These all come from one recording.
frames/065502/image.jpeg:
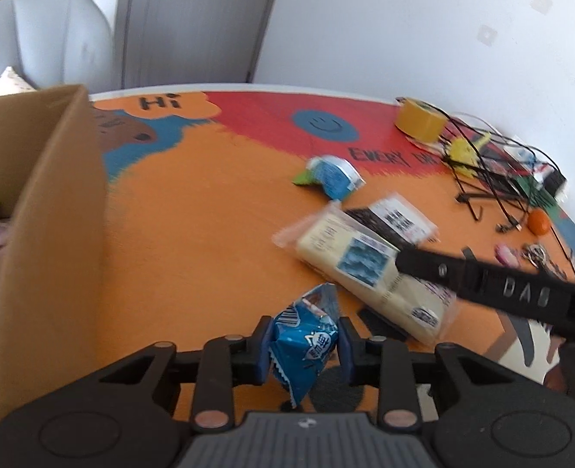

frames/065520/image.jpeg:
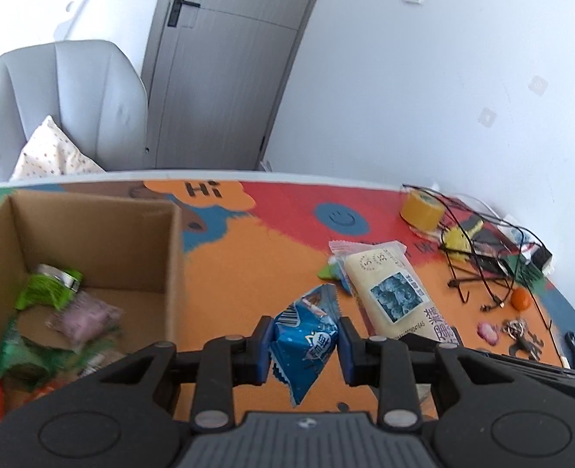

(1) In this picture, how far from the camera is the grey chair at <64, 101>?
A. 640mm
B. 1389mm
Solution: A. 640mm
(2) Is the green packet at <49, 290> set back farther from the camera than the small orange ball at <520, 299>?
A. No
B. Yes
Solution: A. No
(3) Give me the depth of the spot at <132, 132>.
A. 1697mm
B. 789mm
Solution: B. 789mm
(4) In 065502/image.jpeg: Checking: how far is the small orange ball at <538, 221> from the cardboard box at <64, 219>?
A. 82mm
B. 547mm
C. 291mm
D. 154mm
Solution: B. 547mm
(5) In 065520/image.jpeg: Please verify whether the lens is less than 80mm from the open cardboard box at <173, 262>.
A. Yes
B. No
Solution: B. No
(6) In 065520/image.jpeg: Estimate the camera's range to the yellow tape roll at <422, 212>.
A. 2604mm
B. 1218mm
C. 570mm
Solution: C. 570mm
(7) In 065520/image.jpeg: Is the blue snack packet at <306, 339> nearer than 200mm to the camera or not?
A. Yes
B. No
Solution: A. Yes
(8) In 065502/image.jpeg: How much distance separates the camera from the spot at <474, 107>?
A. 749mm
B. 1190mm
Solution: A. 749mm
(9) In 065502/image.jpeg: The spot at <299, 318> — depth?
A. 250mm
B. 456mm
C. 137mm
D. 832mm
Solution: C. 137mm
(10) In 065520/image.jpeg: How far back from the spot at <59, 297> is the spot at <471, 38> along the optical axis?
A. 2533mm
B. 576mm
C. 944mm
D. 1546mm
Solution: B. 576mm
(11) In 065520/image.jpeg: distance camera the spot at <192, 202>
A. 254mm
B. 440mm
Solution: B. 440mm
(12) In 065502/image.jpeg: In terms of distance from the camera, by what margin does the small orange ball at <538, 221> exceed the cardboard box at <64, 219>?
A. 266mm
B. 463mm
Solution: A. 266mm
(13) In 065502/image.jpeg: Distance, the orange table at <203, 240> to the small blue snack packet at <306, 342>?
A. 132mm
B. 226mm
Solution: A. 132mm
